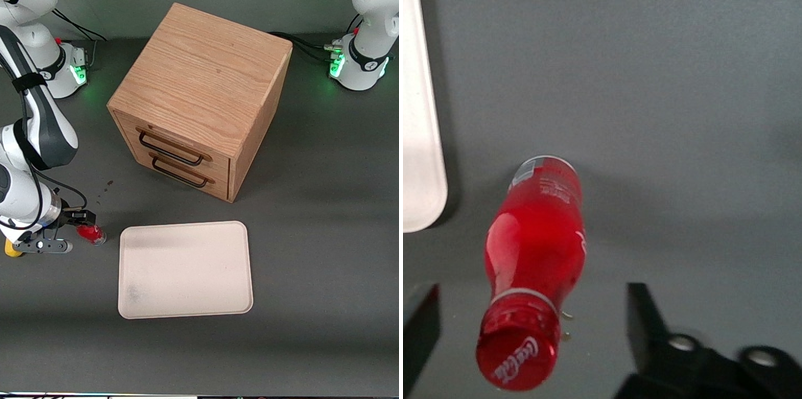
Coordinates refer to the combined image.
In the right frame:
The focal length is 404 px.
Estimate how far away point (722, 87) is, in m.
0.29
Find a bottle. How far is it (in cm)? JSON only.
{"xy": [532, 269], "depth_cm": 16.0}
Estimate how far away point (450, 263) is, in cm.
32.4
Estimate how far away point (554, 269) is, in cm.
16.5
